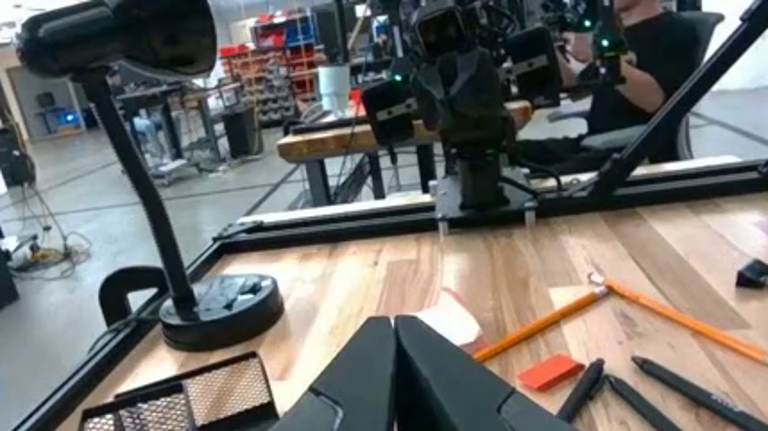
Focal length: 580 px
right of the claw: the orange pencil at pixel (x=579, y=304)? Yes.
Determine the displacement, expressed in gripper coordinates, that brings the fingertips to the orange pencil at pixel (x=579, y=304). 18.7cm right / 16.3cm down / 35.7cm forward.
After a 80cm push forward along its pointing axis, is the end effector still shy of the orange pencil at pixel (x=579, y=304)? No.
